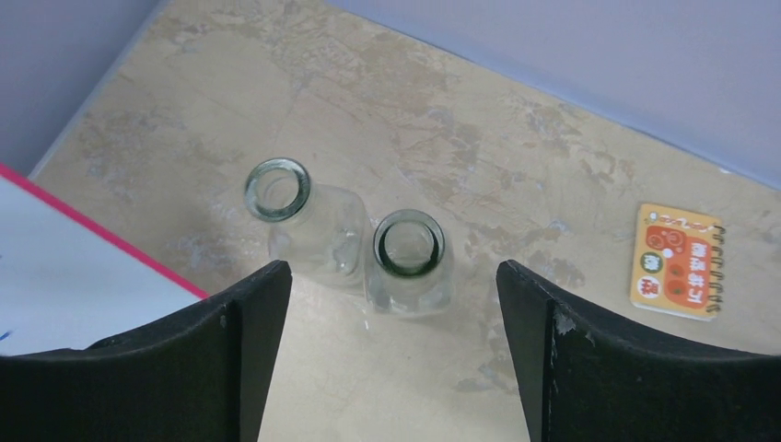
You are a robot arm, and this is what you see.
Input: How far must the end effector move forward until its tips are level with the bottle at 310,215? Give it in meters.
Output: 0.035
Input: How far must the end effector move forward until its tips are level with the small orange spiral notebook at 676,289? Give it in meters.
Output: 0.117
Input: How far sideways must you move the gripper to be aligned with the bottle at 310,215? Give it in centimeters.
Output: 3.8 to the left
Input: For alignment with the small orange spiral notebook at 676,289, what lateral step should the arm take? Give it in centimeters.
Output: 28.0 to the right
